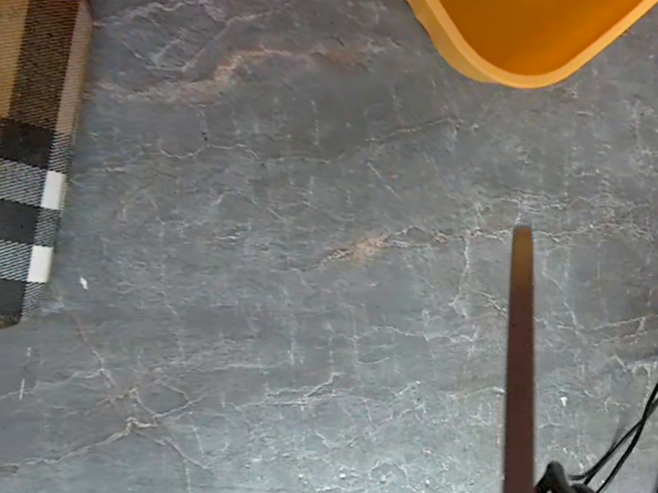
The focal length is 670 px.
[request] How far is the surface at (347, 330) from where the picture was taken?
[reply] 0.404 metres
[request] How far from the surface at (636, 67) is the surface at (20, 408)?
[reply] 0.397 metres
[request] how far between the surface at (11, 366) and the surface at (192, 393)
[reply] 0.083 metres
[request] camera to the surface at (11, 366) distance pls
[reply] 0.389 metres
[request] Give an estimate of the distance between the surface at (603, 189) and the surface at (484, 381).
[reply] 0.141 metres
